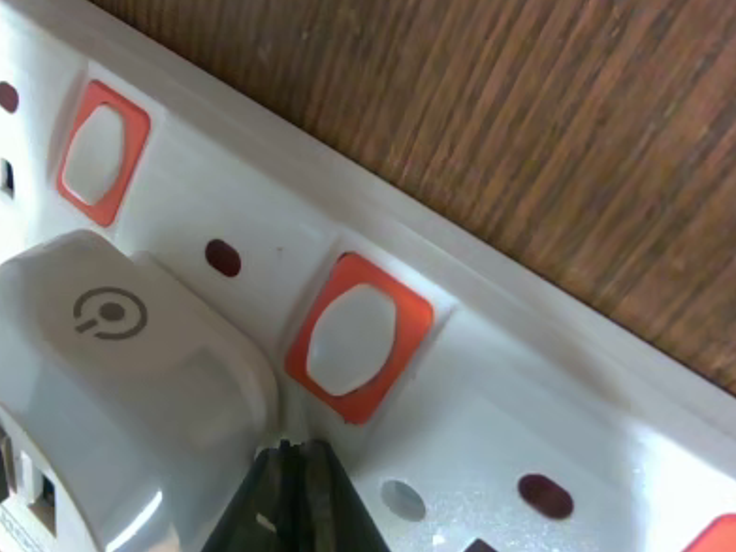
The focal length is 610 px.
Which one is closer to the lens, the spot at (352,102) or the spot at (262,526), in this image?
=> spot at (262,526)
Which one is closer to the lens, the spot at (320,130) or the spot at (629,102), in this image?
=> spot at (629,102)
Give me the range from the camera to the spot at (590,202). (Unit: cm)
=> 8.9
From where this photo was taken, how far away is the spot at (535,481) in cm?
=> 8.2
